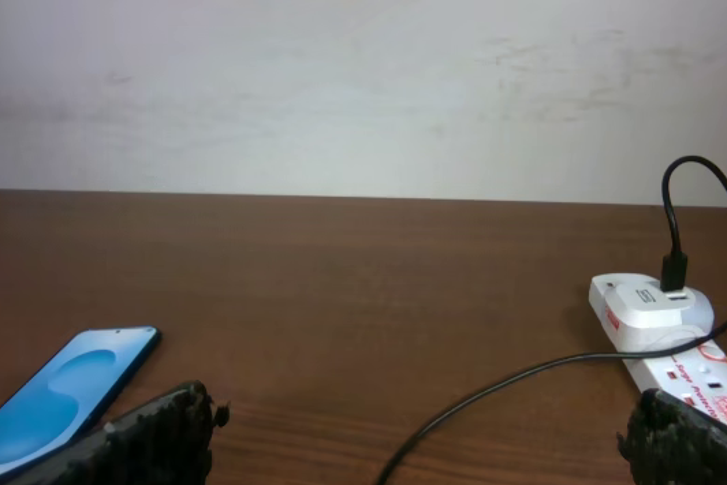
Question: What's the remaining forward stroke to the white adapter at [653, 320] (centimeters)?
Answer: That'd be 18.9 cm.

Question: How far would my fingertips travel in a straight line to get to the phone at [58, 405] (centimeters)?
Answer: Around 35.4 cm to the phone at [58, 405].

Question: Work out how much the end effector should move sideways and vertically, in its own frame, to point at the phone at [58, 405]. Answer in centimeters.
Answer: To line the gripper up with the phone at [58, 405] in its own frame, it should move 26.6 cm left and 16.5 cm down.

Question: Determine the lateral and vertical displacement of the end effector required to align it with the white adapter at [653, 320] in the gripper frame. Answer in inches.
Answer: It's 6.2 in right and 4.2 in down in the gripper's frame.

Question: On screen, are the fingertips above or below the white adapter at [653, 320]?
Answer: In the photo, the fingertips are below the white adapter at [653, 320].

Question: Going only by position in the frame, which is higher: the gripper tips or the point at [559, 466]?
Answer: In the frame, the gripper tips appear higher than the point at [559, 466].

